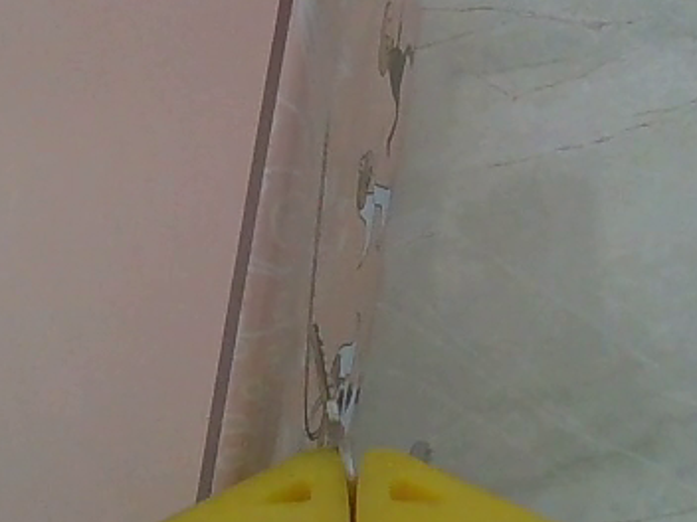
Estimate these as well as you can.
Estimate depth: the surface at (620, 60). 15.6 cm
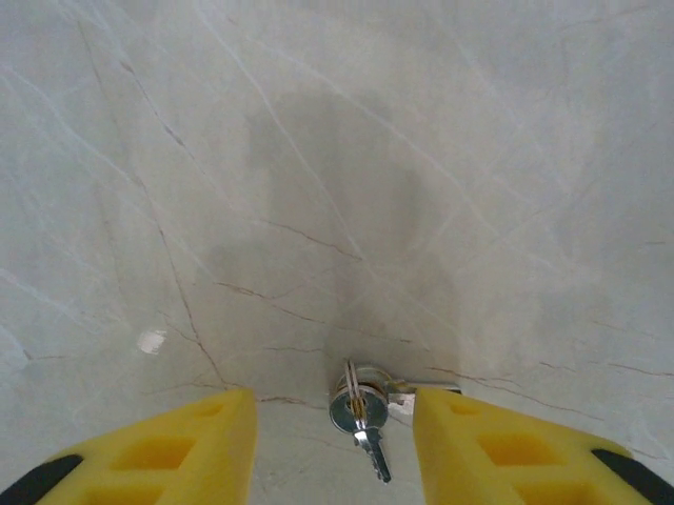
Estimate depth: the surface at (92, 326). 9.4 cm
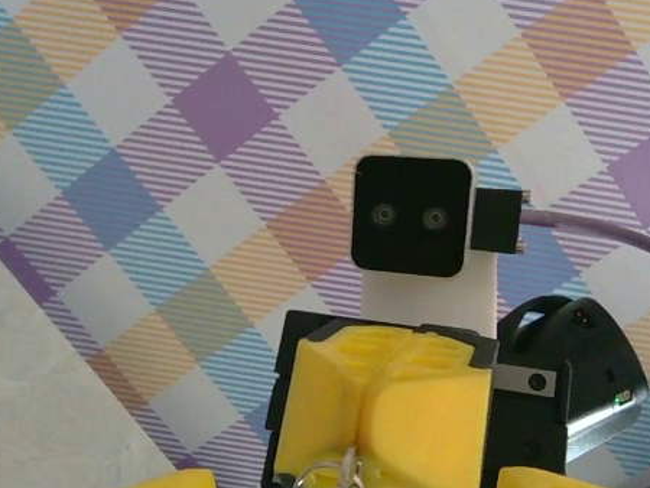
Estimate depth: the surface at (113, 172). 68.7 cm
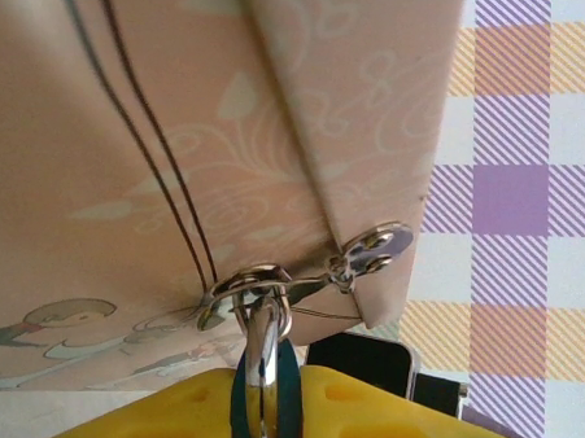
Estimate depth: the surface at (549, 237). 64.8 cm
